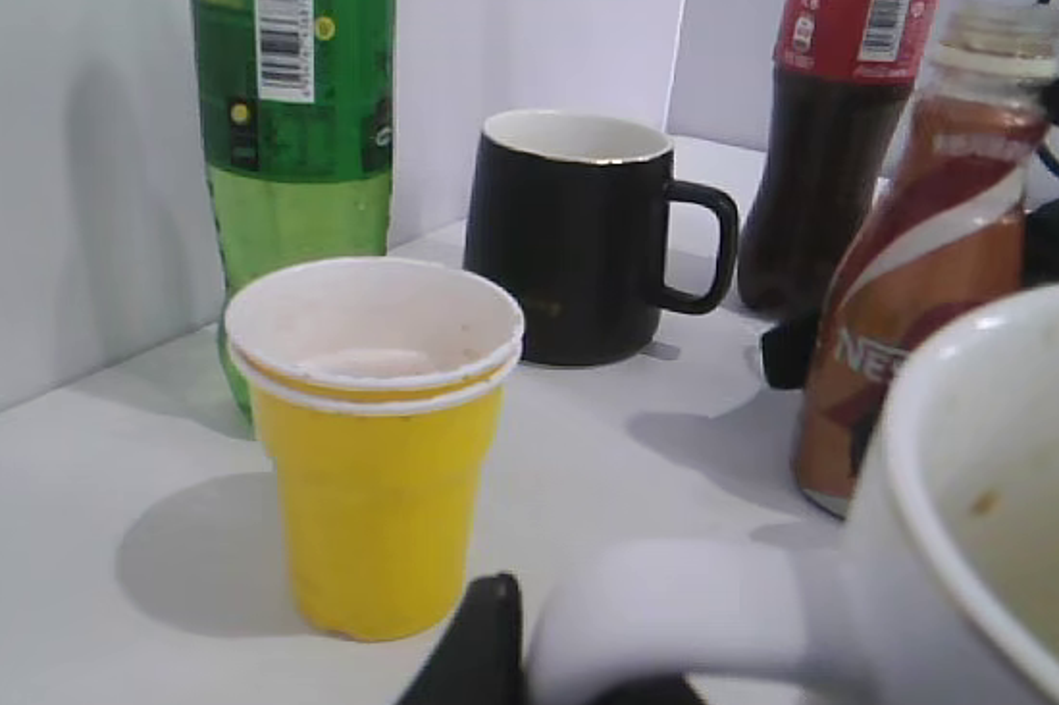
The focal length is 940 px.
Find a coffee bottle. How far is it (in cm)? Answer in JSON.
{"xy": [936, 251], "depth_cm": 27.3}
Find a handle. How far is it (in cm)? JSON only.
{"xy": [684, 193], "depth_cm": 38.2}
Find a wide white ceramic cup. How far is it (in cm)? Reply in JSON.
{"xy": [961, 652], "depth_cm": 6.9}
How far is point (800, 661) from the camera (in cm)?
8.2
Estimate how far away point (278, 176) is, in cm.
28.2
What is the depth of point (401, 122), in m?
0.479
